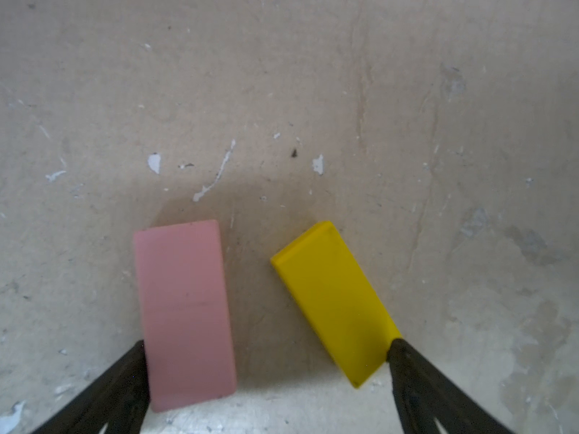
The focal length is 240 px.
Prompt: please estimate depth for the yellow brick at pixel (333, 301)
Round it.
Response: 10 centimetres

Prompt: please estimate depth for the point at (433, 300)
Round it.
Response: 13 centimetres

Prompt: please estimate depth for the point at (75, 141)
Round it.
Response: 9 centimetres

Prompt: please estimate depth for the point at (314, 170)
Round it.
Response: 11 centimetres

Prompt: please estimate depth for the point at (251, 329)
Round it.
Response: 10 centimetres

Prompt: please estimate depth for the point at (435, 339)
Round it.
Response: 13 centimetres

